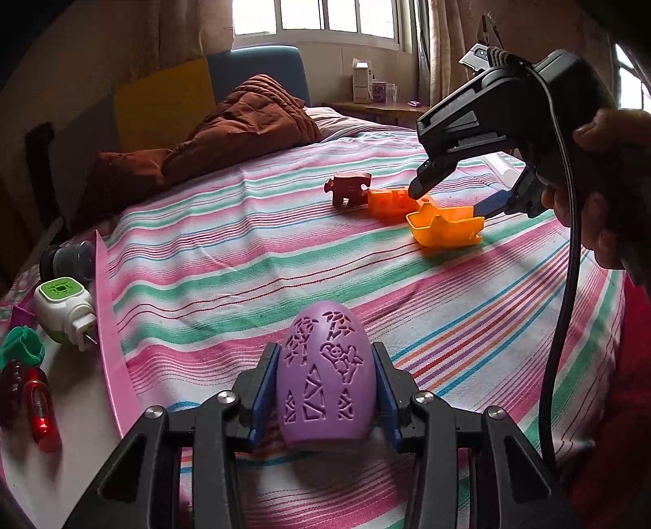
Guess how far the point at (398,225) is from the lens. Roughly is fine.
By my estimate, the point at (398,225) is 216 mm from the camera.
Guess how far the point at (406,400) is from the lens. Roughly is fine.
By my estimate, the point at (406,400) is 74 mm from the camera.
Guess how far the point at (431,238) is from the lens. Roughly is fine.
By my estimate, the point at (431,238) is 179 mm from the camera.
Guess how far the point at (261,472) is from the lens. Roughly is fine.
By my estimate, the point at (261,472) is 79 mm from the camera.
